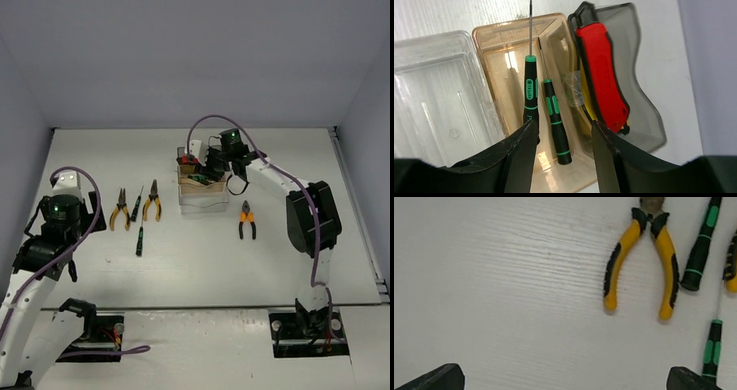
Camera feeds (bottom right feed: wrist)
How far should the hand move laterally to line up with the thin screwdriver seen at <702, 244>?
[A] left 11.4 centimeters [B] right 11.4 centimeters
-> B
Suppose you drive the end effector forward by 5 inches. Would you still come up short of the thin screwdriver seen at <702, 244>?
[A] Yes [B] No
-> A
